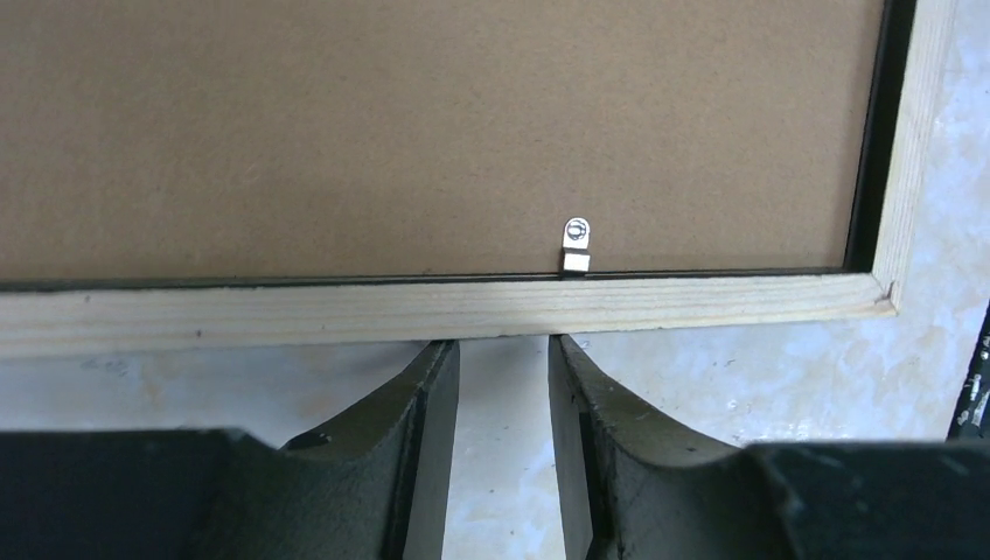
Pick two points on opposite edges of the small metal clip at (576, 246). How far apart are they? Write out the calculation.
True size ≈ 1.7 cm
Endpoints: (576, 217), (576, 274)
Size in the image = 274 - 217 = 57 px
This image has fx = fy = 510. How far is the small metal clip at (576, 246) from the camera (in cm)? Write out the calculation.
Depth = focal length * true size / size in the image = 510 * 1.7 / 57 = 15.2 cm
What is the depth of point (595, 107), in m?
0.141
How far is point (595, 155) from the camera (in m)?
0.143
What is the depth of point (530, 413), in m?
0.165
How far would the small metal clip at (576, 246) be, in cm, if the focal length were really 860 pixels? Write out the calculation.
Depth = focal length * true size / size in the image = 860 * 1.7 / 57 = 25.6 cm
